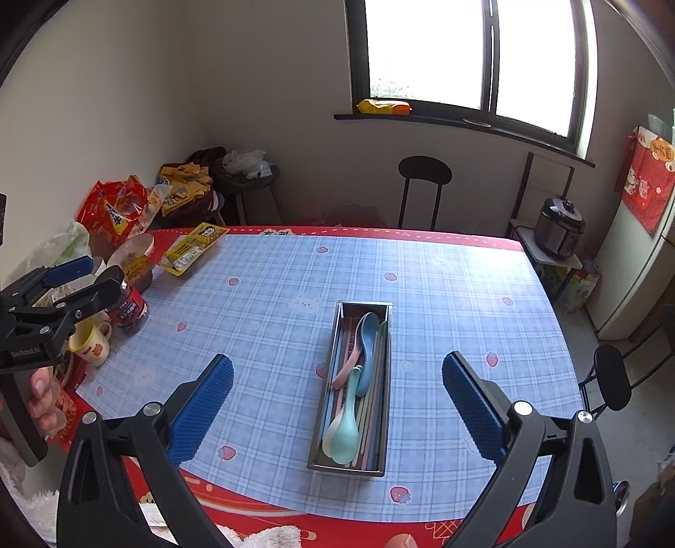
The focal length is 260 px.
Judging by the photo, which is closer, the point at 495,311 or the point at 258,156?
the point at 495,311

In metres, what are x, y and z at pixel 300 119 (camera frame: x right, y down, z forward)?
(-0.176, -0.796, 1.098)

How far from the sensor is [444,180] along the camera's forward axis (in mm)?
1022

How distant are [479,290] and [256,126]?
126.8cm

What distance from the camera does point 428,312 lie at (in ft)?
1.56

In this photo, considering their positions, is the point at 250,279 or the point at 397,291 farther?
the point at 250,279

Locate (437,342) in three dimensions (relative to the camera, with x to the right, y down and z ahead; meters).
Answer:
(0.180, 0.109, 0.426)

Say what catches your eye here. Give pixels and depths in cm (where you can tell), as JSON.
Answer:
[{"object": "jar", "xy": [126, 310], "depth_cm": 43.2}, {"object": "window", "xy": [464, 55]}, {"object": "pastel plastic spoons", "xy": [352, 404], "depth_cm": 35.2}, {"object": "metal tray", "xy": [382, 421], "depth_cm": 31.8}]

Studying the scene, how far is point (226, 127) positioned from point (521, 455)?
1.54 metres

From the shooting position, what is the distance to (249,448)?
12.27 inches

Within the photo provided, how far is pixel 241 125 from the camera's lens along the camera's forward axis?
1135 mm

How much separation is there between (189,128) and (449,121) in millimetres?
1324

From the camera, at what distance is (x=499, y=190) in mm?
1176

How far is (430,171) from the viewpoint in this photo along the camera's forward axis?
1.02 meters

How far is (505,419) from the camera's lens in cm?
6.3

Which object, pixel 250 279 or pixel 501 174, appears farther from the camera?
pixel 501 174

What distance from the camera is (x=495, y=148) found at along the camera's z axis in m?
1.02

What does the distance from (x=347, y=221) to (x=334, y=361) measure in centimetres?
109.2
